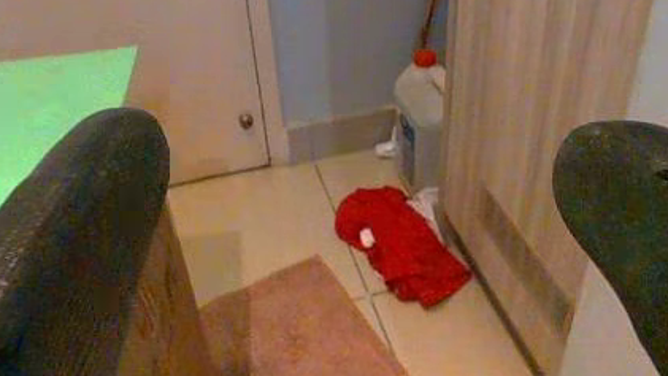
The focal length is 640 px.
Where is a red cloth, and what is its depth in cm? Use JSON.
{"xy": [419, 268], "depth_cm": 99.3}
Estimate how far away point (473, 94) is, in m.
0.840
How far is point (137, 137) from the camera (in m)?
0.092
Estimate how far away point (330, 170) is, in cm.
124.0
